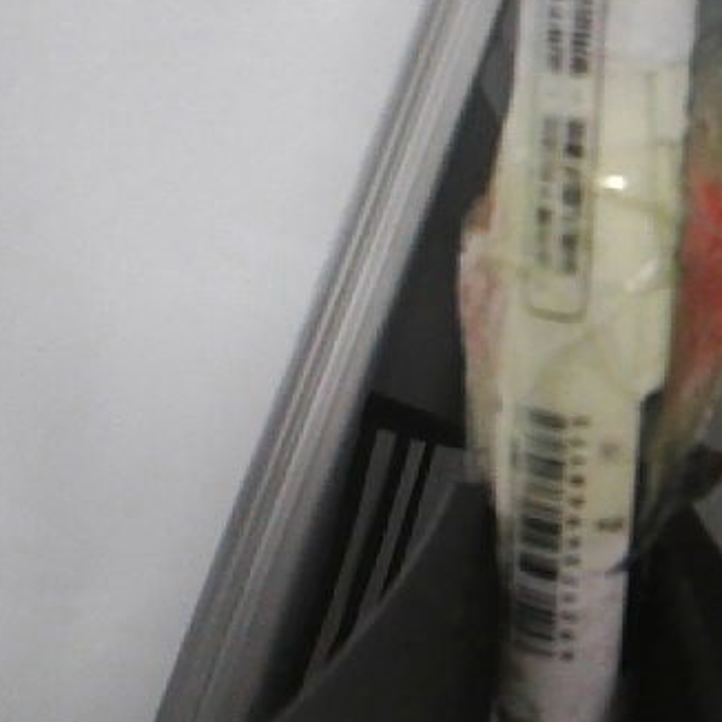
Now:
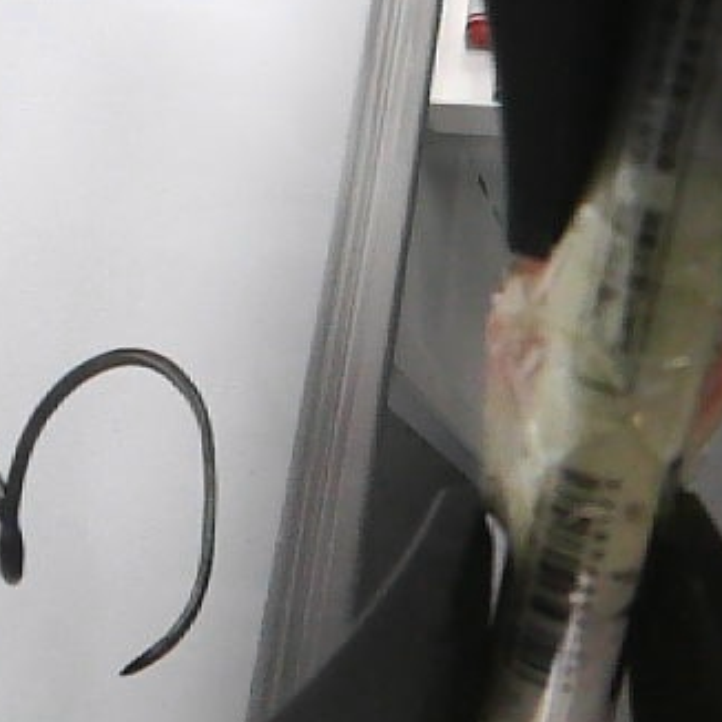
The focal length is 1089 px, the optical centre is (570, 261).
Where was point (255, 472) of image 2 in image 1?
[368, 38]
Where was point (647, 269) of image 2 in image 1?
moved
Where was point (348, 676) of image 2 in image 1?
on the gripper
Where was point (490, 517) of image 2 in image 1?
on the gripper
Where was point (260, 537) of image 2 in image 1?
[363, 98]
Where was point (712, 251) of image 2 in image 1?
moved
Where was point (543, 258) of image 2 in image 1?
moved
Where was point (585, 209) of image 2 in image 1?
moved
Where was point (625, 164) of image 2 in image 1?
moved
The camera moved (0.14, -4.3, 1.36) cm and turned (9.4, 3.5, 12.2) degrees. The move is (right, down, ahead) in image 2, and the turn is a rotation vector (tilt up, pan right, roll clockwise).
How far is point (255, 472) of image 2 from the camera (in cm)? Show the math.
Match in image 1: (368, 38)
Lens distortion: small
Corrected for the turn = (368, 38) rotated by (-9.4, -3.5, -12.2) degrees = (279, 271)
Shift in y = 271 - 472 = -201 px
Pixels from centre = 271 - 261 = 10 px
Depth = (focal length * move down - pixels from centre * move ahead) / shift = (1089 * (-4.3) - 10 * 1.36) / (-201) = (-4682.7 - 13.6) / (-201) = -4696.3 / (-201) = 23.4 cm
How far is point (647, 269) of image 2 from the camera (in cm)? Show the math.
Match in image 1: it moved, so can't triangulate
Estimated depth: about 9.2 cm
